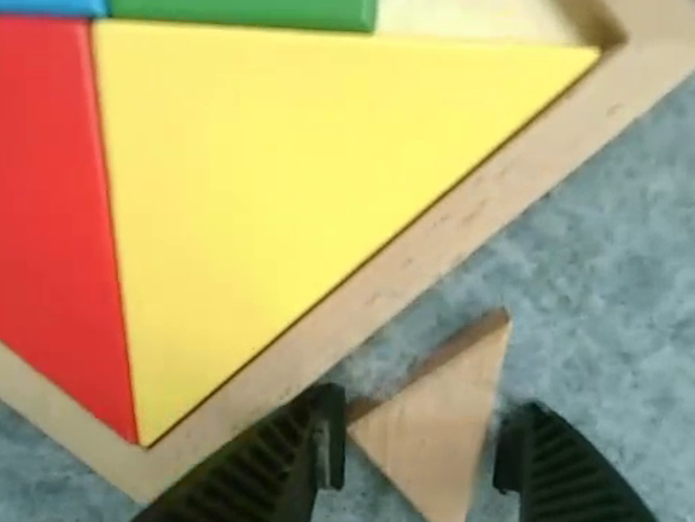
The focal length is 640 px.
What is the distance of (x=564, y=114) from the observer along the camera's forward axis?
9.1 cm

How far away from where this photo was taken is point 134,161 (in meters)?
0.096

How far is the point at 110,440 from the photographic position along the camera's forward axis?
0.114m

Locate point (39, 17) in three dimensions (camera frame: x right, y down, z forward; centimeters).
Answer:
(-4.1, -3.3, 9.0)

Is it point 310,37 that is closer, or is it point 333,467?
point 310,37

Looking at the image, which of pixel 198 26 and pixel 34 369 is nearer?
pixel 198 26

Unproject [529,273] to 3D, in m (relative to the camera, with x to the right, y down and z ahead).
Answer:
(0.031, 0.002, 0.109)

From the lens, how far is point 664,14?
0.282 ft

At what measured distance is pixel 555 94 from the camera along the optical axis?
0.090 metres

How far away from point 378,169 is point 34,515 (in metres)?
0.100

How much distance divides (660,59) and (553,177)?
0.021 m

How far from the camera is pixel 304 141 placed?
0.306ft

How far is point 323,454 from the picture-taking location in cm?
10.7

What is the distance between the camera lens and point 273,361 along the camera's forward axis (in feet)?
0.350

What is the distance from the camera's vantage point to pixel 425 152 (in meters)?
0.093

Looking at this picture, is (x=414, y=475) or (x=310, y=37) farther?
(x=414, y=475)

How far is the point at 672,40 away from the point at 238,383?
0.275ft

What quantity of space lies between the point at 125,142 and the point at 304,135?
0.084 feet

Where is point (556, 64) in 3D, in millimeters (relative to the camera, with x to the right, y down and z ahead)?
(29, -27, 88)

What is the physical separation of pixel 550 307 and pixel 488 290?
0.038 ft
